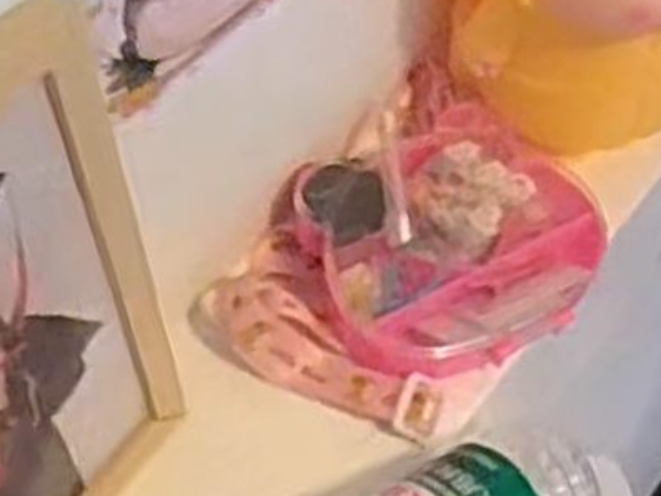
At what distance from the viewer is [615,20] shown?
0.52m

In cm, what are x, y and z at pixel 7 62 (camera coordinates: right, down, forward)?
(-9.5, -5.5, 38.9)

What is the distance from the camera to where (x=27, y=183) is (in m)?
0.42

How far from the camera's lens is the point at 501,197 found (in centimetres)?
59.1

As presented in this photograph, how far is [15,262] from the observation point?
0.43 m

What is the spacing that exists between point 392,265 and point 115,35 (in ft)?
0.63

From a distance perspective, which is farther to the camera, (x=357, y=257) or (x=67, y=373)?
(x=357, y=257)

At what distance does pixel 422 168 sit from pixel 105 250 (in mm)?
180

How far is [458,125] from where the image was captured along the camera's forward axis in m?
0.61

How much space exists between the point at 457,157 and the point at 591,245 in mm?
76

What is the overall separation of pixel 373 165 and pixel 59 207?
7.90 inches

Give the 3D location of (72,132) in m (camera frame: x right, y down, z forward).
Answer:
(-0.081, -0.037, 0.415)

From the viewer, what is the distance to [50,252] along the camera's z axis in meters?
0.44

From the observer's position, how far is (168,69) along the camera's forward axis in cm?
47.1

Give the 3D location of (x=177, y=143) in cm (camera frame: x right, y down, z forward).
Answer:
(-11.5, -7.9, 98.7)

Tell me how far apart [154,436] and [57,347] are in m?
0.09

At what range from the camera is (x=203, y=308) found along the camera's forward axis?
0.58m

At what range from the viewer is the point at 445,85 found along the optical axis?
63.9cm

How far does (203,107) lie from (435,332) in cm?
46.7
